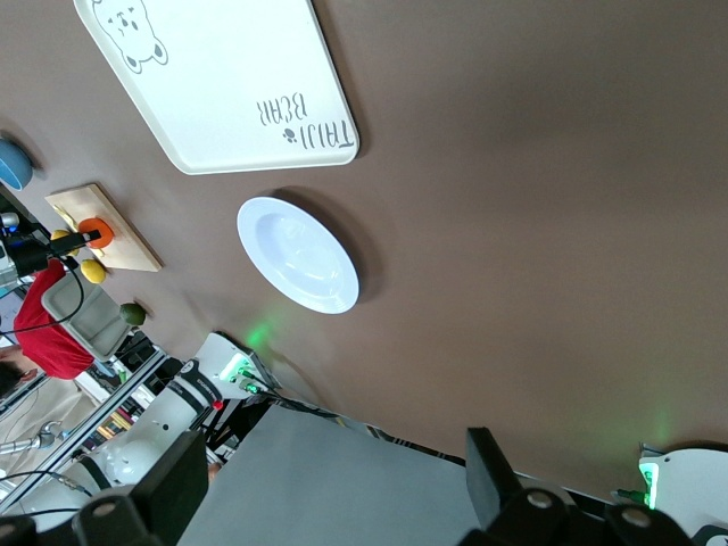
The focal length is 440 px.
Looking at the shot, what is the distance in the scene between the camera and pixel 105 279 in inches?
56.28

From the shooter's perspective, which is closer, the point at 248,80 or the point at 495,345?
the point at 248,80

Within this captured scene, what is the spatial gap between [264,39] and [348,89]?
0.106 m

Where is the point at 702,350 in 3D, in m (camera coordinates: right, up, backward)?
(0.333, -0.075, -0.432)

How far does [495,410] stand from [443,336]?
0.550ft

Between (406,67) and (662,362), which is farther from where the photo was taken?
(662,362)

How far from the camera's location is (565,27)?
31.7cm

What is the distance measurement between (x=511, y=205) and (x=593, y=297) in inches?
5.25

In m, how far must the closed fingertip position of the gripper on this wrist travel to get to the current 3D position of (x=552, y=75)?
0.321

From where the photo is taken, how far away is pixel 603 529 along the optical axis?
9.9cm

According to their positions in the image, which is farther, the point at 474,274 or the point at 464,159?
the point at 474,274

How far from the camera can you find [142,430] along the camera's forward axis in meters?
0.995

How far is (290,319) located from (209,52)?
51.0 centimetres

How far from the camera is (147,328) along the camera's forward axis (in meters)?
1.567

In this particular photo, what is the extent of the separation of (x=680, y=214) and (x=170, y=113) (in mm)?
632

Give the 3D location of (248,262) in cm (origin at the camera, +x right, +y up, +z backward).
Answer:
(-22.0, 2.3, -81.9)

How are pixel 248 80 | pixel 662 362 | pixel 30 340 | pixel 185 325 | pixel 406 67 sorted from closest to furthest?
pixel 406 67 → pixel 662 362 → pixel 248 80 → pixel 185 325 → pixel 30 340

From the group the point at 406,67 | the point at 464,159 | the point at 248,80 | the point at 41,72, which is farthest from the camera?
the point at 41,72

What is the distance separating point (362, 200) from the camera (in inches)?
21.69

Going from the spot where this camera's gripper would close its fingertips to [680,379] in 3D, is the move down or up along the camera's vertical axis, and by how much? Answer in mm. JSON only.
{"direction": "down", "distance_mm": 52}

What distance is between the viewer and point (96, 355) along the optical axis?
2.044 metres

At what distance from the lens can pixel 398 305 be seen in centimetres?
65.7

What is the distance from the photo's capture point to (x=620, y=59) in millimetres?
313

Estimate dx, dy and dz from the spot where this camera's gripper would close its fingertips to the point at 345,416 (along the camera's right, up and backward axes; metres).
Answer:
(-0.043, -0.294, -0.930)

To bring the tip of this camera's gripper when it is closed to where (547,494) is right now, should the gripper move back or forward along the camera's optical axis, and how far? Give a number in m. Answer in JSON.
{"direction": "back", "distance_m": 0.060}

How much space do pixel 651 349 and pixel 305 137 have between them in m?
0.452

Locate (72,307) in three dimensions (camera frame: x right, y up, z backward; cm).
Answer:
(-132.0, -14.7, -195.6)
